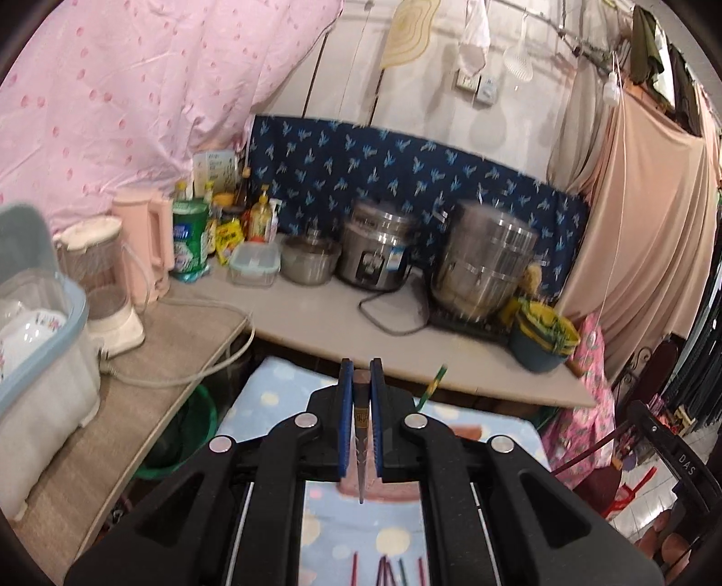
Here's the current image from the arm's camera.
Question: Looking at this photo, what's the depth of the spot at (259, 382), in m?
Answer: 0.510 metres.

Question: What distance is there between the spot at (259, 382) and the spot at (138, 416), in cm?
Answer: 25.6 centimetres.

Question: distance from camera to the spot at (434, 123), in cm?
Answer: 96.1 centimetres.

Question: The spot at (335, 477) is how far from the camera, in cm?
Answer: 6.6 centimetres.

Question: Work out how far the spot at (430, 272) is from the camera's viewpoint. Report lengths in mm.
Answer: 1144 millimetres.

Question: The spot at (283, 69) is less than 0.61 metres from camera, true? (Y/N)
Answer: N.

